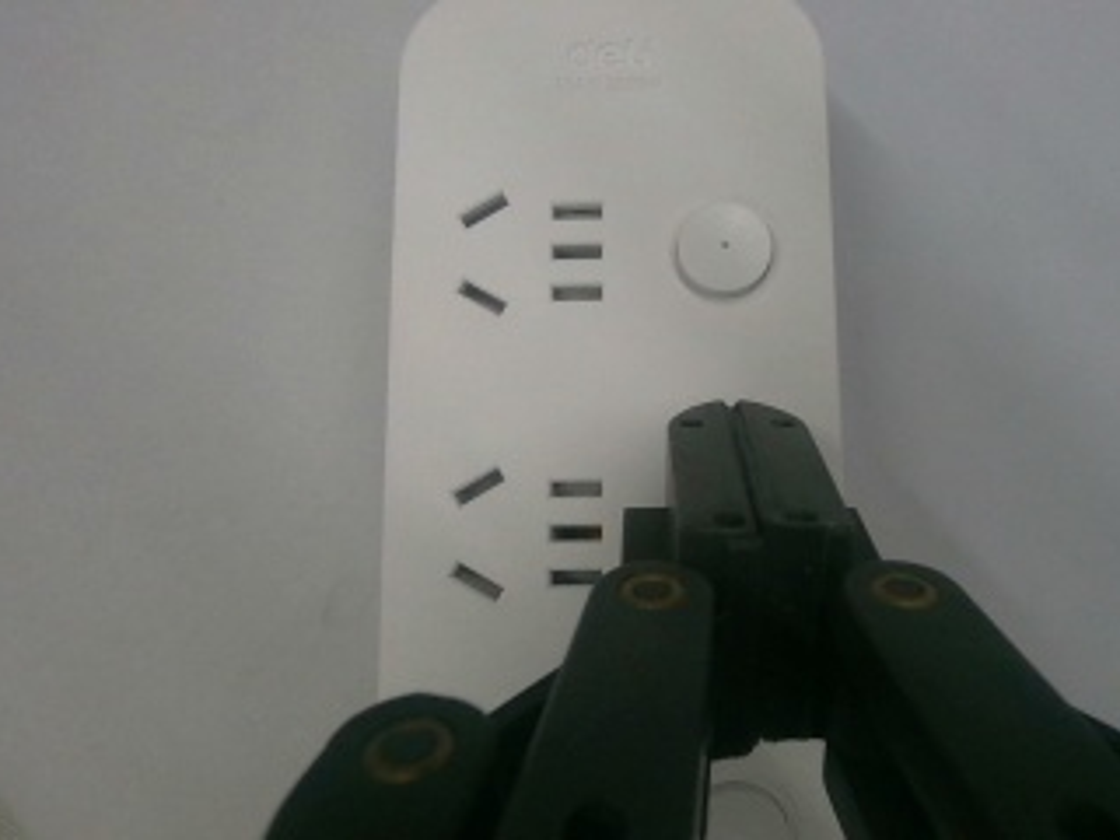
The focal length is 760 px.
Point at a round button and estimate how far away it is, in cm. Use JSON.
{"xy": [722, 250], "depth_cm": 11.4}
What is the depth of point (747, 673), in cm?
7.3
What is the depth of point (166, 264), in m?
0.148
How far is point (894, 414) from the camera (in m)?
0.143
